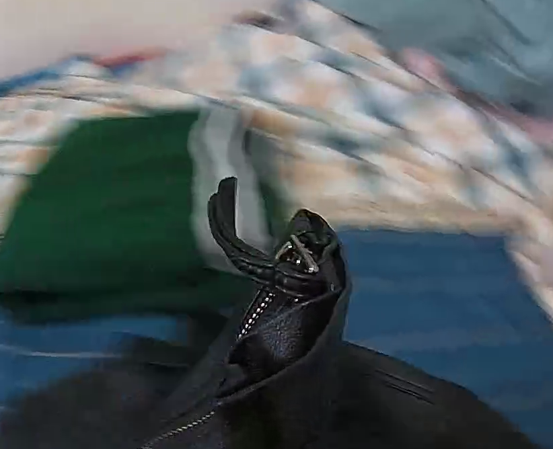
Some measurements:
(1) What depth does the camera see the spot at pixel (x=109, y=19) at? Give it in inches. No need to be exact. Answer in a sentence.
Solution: The depth of the spot at pixel (x=109, y=19) is 33 inches.
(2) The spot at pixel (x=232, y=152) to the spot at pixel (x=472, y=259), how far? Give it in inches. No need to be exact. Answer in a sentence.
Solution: Between the spot at pixel (x=232, y=152) and the spot at pixel (x=472, y=259), the distance is 11 inches.
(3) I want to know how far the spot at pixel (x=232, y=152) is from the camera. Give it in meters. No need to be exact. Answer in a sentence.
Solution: The spot at pixel (x=232, y=152) has a depth from the camera of 0.43 meters.
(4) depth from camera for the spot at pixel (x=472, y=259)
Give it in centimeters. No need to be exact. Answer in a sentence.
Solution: The z-distance from the camera to the spot at pixel (x=472, y=259) is 41 centimeters.
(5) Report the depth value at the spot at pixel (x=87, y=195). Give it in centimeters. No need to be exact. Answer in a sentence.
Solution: The z-distance from the camera to the spot at pixel (x=87, y=195) is 38 centimeters.
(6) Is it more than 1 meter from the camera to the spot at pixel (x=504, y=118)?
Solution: No.
